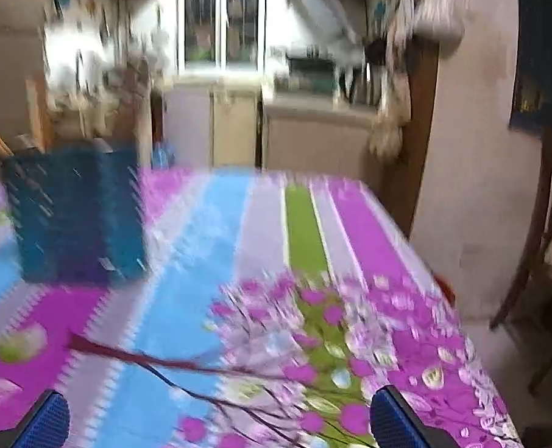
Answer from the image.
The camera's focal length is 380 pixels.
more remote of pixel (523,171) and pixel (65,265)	pixel (523,171)
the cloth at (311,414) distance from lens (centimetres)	22
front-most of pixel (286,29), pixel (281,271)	pixel (281,271)
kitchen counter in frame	Yes
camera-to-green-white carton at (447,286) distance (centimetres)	Green-white carton not visible
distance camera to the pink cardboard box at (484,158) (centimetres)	No pink cardboard box in this image
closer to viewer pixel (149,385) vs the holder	pixel (149,385)
